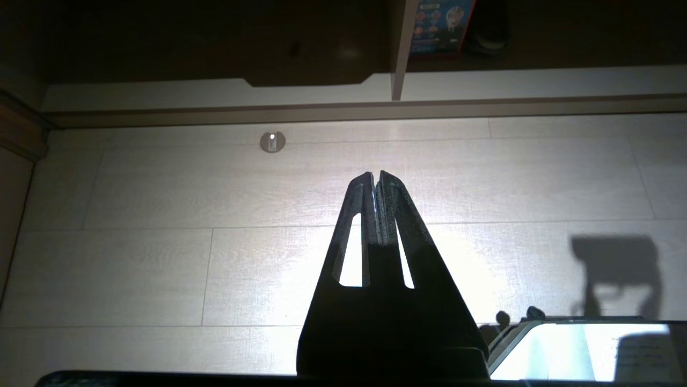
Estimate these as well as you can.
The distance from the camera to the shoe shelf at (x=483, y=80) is 75.1 cm.
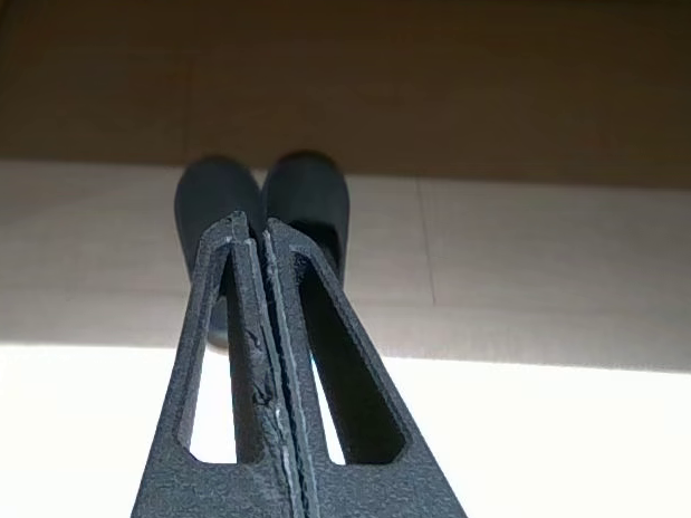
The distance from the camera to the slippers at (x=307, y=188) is 86.3 cm.
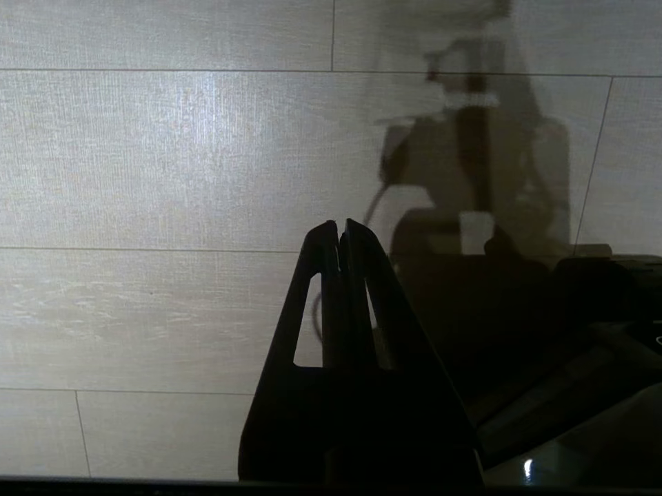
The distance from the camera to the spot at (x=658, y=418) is 31.0 cm.
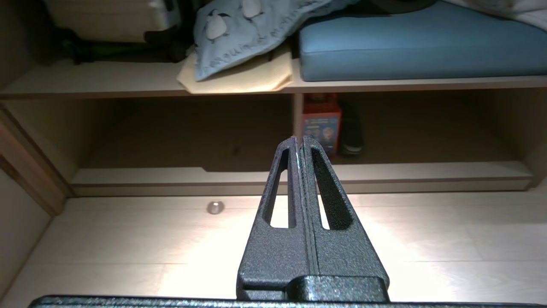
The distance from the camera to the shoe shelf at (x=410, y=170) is 94.7 cm.
